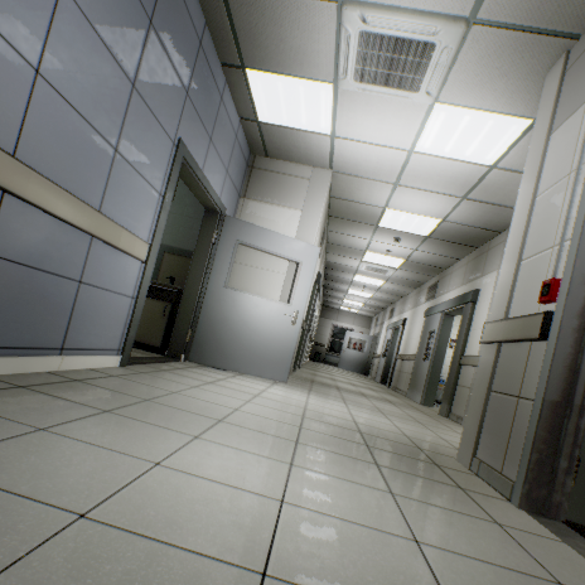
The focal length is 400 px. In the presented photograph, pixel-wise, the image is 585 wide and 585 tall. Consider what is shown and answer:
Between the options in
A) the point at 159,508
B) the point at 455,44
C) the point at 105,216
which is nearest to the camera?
the point at 159,508

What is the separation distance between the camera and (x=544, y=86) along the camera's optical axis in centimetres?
360

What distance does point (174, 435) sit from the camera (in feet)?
6.28

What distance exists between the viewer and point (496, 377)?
298 cm

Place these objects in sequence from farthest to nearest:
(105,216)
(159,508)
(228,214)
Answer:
(228,214)
(105,216)
(159,508)

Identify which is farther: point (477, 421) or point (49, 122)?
point (477, 421)

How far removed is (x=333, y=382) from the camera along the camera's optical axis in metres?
8.88

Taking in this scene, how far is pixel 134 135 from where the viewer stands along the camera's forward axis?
315 cm

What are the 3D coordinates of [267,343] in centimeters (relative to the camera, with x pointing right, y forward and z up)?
(-35, 562, -74)

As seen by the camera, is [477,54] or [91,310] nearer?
[91,310]

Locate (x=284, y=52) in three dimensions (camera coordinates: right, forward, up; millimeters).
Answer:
(-85, 4114, 2285)

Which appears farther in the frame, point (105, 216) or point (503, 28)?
point (503, 28)

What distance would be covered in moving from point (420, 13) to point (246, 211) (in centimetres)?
357

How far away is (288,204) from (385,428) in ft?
12.2

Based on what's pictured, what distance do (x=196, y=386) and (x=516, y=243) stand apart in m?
2.90

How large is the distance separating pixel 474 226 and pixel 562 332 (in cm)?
516

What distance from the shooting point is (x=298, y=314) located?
19.0 ft

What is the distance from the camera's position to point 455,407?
271 inches

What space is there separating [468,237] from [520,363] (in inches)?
214

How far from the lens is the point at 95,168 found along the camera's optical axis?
277 cm

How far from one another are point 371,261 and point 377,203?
4.05 m

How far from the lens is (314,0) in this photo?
3.46 m

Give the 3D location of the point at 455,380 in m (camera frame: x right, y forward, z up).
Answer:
(2.90, 7.16, -1.59)
